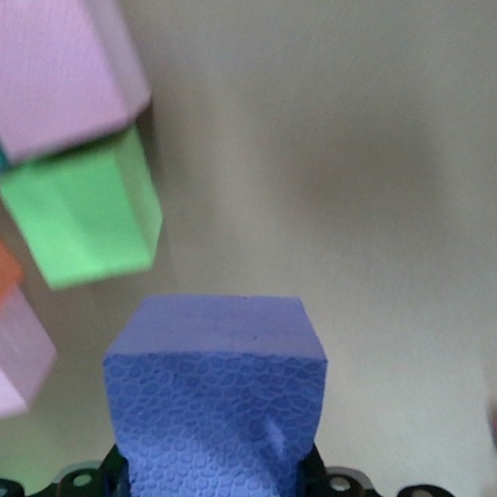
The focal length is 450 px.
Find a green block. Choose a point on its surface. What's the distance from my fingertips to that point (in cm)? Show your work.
Where the fingertips would meet: at (219, 457), depth ≈ 16.4 cm
Green block: at (84, 207), depth ≈ 22.0 cm
Forward = object depth − fingertip depth = 22.0 − 16.4 = 5.6 cm
Right of the fingertips ≈ -6.9 cm
Down from the fingertips ≈ -10.0 cm
Total distance = √(forward² + right² + down²) = √(5.6² + (-6.9)² + (-10.0)²) = 13.4 cm
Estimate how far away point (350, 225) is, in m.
0.296
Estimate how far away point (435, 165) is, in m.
0.278
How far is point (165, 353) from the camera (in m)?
0.114
